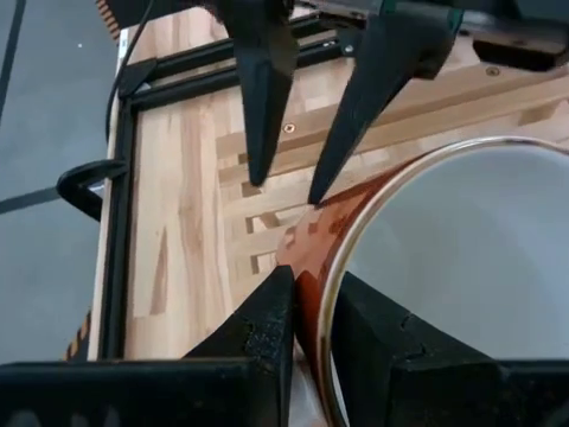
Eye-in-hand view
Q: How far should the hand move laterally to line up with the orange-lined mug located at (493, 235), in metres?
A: 0.062 metres to the right
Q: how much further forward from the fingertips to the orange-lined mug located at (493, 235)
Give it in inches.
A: approx. 0.8 inches
